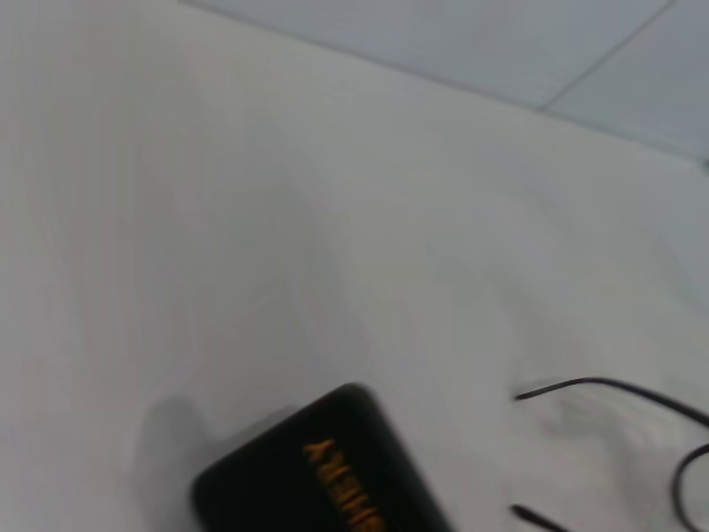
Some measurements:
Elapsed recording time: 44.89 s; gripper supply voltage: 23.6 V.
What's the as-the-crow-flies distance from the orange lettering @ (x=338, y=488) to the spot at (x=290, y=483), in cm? 1.6
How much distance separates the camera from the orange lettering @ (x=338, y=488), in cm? 21.9
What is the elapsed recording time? 44.89 s
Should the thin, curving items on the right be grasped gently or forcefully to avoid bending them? Gently
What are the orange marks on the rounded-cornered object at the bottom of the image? Lettering
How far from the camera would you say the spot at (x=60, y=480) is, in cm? 21.7
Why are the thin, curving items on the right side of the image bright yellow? The thin, curving items on the right are black, not bright yellow.
